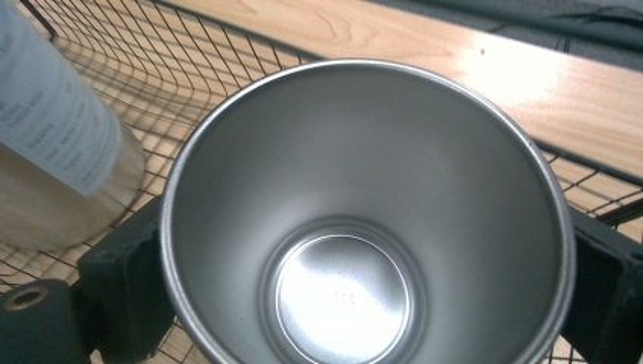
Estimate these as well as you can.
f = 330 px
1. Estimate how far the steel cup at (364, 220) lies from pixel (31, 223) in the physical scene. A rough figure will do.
16 cm
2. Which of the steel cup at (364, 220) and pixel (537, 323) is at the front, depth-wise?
pixel (537, 323)
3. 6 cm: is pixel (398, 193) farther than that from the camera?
yep
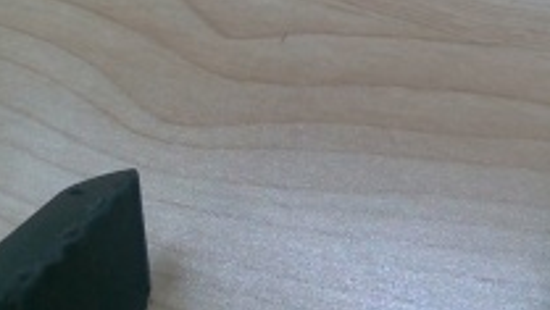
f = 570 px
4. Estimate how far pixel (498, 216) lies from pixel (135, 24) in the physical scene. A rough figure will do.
9 cm
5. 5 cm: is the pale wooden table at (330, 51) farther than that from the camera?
yep
